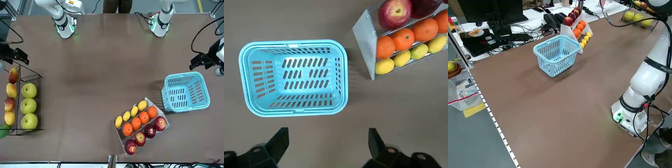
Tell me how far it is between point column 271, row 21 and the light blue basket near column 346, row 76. 39.5 centimetres
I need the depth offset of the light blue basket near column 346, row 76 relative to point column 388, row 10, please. 9.5 centimetres
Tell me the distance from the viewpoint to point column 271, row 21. 54.6 centimetres
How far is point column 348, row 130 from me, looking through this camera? 64.9 centimetres
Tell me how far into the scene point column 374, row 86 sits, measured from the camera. 61.5 centimetres
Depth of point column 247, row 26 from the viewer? 54.5 centimetres
